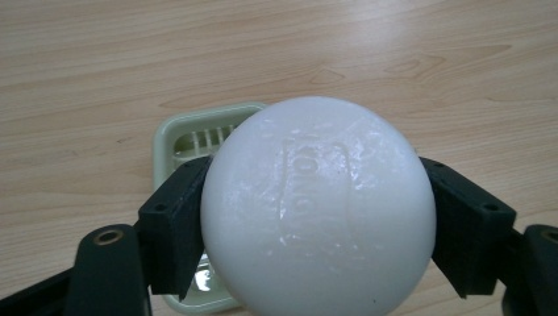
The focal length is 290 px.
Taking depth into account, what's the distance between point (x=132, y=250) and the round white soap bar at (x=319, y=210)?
4.2 cm
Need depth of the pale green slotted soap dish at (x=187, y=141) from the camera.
19.9 cm
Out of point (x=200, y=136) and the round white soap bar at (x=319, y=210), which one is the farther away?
point (x=200, y=136)
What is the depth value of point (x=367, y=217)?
6.8 cm
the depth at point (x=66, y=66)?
24.1 cm
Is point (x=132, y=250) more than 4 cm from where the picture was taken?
yes
